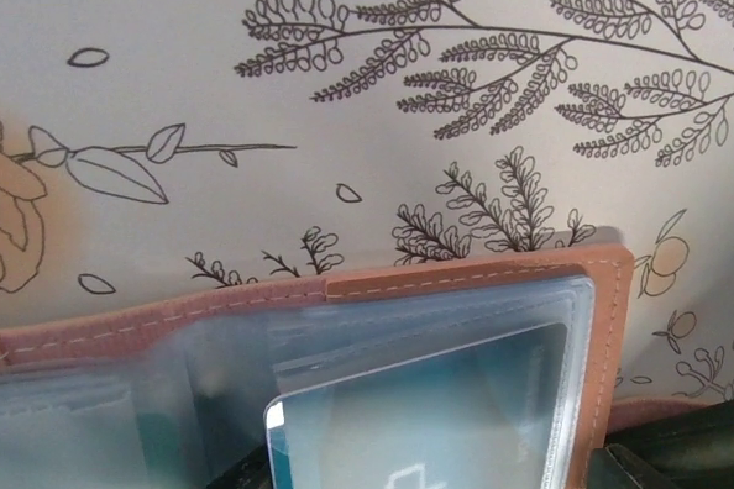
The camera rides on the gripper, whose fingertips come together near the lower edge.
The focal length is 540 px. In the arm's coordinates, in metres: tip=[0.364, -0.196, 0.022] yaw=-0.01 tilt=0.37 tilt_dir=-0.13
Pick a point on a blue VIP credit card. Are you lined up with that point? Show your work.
Blue VIP credit card: at (420, 447)
Spot straight below the gripper: (433, 447)
Offset right in the image ≈ -0.003 m
Offset up in the image ≈ 0.001 m
Image right, in the arm's axes = (cos(yaw), sin(yaw)) = (cos(-0.01), sin(-0.01)) = (1.000, -0.010)
Image up, in the arm's axes = (-sin(yaw), cos(yaw)) = (0.010, 1.000)
Move = offset right * image right + offset up * image up = -0.003 * (1.000, -0.010) + 0.001 * (0.010, 1.000) = (-0.003, 0.001) m
New position = tip + move = (0.364, -0.196) + (-0.003, 0.001) = (0.361, -0.195) m
Distance to move = sqrt((-0.003)^2 + 0.001^2) = 0.003 m
Lined up (within 0.02 m)? 0.003 < 0.02, so yes
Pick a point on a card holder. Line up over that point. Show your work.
Card holder: at (111, 403)
Spot straight below the gripper: (433, 447)
Offset right in the image ≈ -0.049 m
Offset up in the image ≈ 0.024 m
Image right, in the arm's axes = (cos(yaw), sin(yaw)) = (cos(-0.01), sin(-0.01)) = (1.000, -0.010)
Image up, in the arm's axes = (-sin(yaw), cos(yaw)) = (0.010, 1.000)
Move = offset right * image right + offset up * image up = -0.049 * (1.000, -0.010) + 0.024 * (0.010, 1.000) = (-0.049, 0.024) m
New position = tip + move = (0.364, -0.196) + (-0.049, 0.024) = (0.315, -0.172) m
Distance to move = sqrt((-0.049)^2 + 0.024^2) = 0.055 m
Lined up before the move (within 0.02 m)? 0.055 >= 0.02, so no
